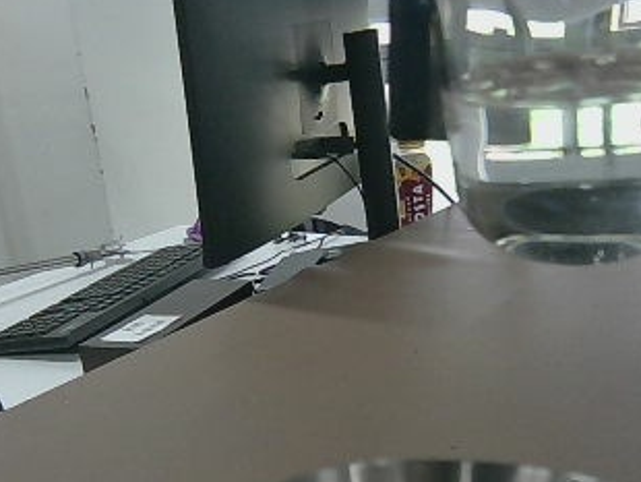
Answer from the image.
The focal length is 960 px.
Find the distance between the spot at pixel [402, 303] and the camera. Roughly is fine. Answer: 0.88 metres
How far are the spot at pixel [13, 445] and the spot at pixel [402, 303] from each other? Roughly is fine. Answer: 0.37 metres
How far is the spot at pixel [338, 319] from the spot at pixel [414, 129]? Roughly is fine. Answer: 0.69 metres
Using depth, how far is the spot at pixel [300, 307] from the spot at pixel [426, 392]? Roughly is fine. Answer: 0.26 metres
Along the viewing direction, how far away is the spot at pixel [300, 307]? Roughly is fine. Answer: 0.91 metres
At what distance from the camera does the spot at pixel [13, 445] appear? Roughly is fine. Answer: 0.67 metres
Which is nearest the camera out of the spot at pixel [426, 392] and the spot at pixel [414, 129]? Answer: the spot at pixel [414, 129]
